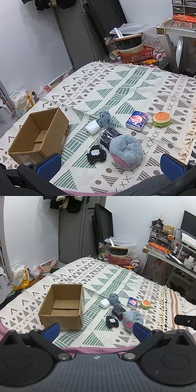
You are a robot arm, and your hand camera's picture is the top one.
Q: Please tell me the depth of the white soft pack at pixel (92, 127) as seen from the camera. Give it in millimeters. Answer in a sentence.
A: The white soft pack at pixel (92, 127) sits 498 millimeters from the camera.
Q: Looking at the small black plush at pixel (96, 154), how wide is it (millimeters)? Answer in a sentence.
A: For the small black plush at pixel (96, 154), the width is 55 millimeters.
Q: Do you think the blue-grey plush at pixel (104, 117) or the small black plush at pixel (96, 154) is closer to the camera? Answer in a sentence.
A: Between the blue-grey plush at pixel (104, 117) and the small black plush at pixel (96, 154), the one more in the foreground is the small black plush.
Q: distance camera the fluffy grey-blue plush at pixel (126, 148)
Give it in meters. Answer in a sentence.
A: The fluffy grey-blue plush at pixel (126, 148) is at a depth of 0.386 meters.
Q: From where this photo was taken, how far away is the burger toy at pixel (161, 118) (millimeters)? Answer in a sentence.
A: The range from the camera to the burger toy at pixel (161, 118) is 459 millimeters.
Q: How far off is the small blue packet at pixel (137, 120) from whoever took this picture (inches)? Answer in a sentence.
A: Seen from the camera, the small blue packet at pixel (137, 120) lies at a depth of 18.8 inches.
